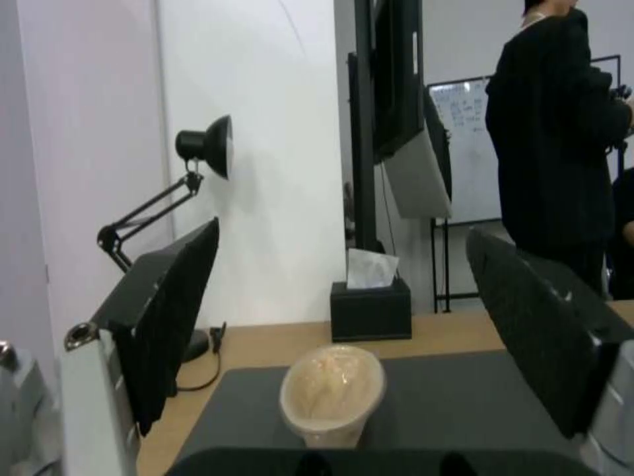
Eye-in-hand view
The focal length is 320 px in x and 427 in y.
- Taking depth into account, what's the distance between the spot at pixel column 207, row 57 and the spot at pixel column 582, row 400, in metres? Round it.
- around 1.05 metres
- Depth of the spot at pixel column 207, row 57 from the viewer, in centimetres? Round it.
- around 95 centimetres
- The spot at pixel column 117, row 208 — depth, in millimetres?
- around 978 millimetres
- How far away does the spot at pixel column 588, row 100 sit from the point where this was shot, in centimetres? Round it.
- around 111 centimetres
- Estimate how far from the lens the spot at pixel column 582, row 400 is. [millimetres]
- around 78 millimetres
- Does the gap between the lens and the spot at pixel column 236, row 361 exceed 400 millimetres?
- yes
